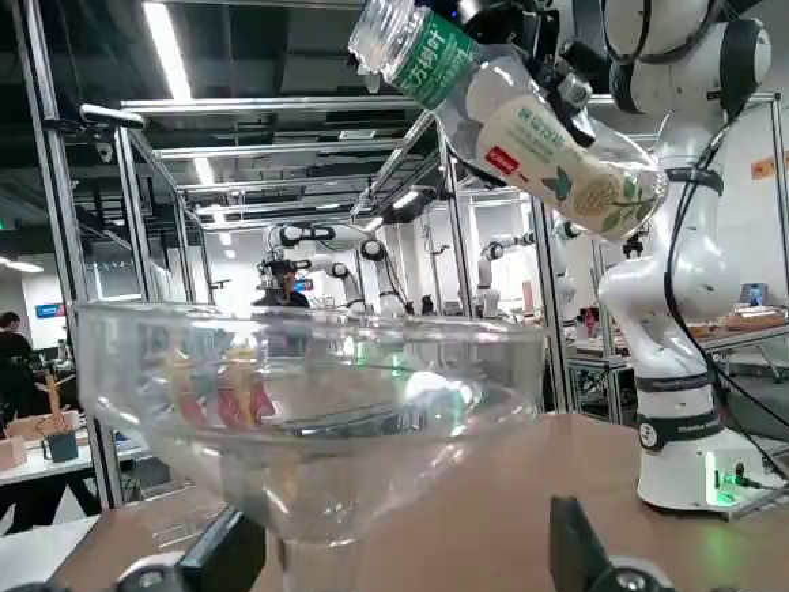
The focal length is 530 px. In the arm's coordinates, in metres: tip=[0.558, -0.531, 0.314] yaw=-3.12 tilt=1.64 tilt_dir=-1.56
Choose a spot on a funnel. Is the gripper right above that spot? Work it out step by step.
Funnel: at (306, 410)
Spot straight below the gripper: (409, 505)
Gap right in the picture ~ -0.012 m
Gap up in the picture ~ -0.048 m (measured in the arm's xy plane; from this camera angle, the point appears above the landing spot)
Picture right, in the arm's axes = (cos(yaw), sin(yaw)) = (cos(-3.12), sin(-3.12)) = (-1.000, -0.022)
Picture up, in the arm's axes = (-sin(yaw), cos(yaw)) = (0.022, -1.000)
Move = gap right * picture right + gap up * picture up = -0.012 * (-1.000, -0.022) + (-0.048) * (0.022, -1.000) = (0.011, 0.048) m
New position = tip + move = (0.558, -0.531) + (0.011, 0.048) = (0.569, -0.483) m
Length of the move = sqrt(0.011**2 + 0.048**2) = 0.049 m
Lined up (within 0.02 m)? 0.049 >= 0.02, so no
